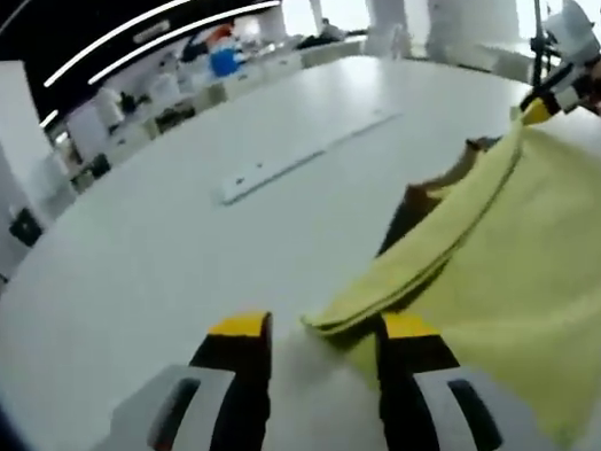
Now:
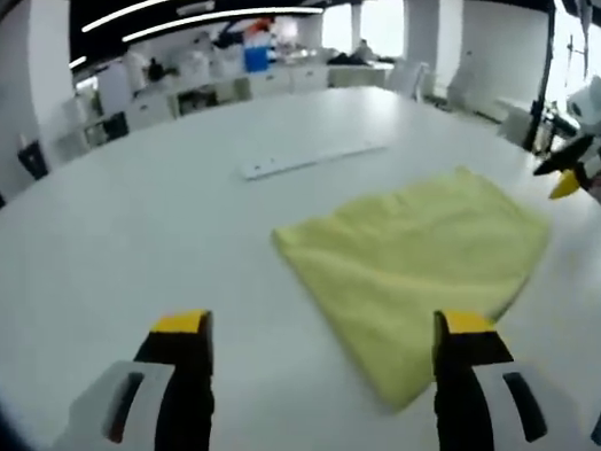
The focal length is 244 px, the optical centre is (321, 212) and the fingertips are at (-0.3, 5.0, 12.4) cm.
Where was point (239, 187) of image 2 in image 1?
[223, 211]
